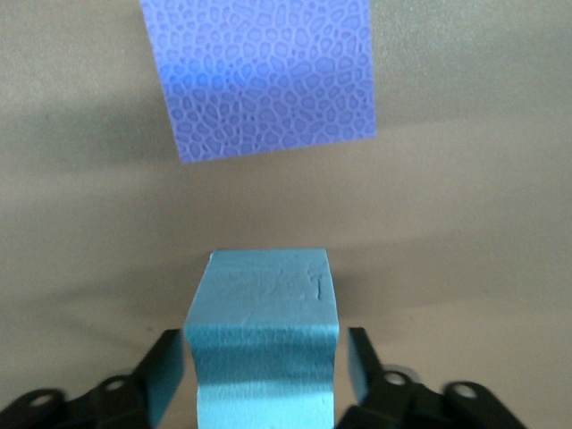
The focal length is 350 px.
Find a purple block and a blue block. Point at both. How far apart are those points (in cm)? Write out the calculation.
Purple block: pixel (264, 76), depth ~ 9.8 cm
Blue block: pixel (264, 357), depth ~ 13.1 cm
Difference across the image ~ 9.4 cm
Depth difference = 13.1 - 9.8 = 3.3 cm
Distance = sqrt(difference across the image**2 + depth difference**2) = sqrt(9.4**2 + 3.3**2) = 10.0 cm
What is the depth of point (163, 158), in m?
0.162
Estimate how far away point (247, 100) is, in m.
0.101
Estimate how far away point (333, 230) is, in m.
0.175
